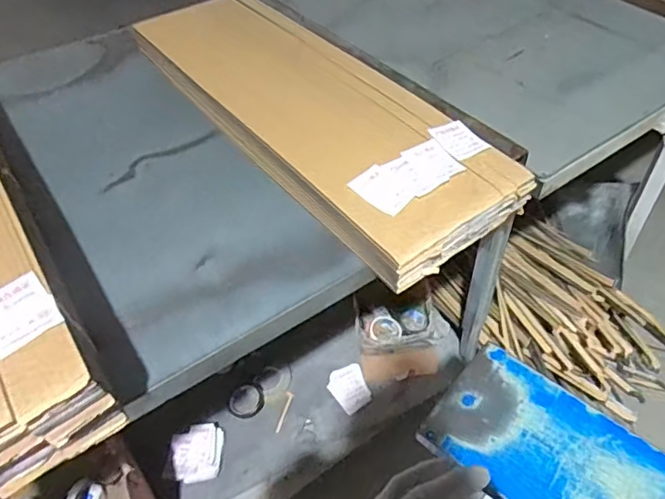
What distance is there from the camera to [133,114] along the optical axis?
136.5 cm

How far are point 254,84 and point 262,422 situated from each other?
86.6cm

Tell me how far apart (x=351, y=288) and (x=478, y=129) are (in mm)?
396

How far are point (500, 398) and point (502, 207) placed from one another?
344 millimetres

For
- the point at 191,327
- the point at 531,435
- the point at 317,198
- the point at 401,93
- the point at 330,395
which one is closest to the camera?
the point at 531,435

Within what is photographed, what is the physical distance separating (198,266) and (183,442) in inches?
26.73

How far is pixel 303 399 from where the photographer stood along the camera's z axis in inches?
58.74

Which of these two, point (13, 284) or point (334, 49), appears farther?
point (334, 49)

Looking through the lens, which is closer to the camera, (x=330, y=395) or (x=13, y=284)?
(x=13, y=284)

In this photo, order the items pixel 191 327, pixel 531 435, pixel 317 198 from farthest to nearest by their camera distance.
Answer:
pixel 317 198
pixel 191 327
pixel 531 435

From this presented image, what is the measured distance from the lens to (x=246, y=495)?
53.32 inches

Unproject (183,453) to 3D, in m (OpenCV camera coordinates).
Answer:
(-0.373, 0.515, 1.401)

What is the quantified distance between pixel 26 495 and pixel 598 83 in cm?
166.8

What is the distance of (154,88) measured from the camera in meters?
1.394

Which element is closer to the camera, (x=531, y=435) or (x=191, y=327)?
(x=531, y=435)

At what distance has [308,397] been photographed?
1495 mm

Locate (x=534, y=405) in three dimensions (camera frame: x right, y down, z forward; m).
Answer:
(0.278, 0.215, 0.716)

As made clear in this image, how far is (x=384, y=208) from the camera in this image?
2.905ft

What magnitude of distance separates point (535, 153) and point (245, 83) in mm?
629

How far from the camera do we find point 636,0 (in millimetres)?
1390

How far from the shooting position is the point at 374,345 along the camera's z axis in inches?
55.64

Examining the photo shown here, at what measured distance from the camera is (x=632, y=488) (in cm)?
63.0

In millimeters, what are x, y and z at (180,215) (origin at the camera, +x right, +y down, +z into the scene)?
(-280, -63, 1022)
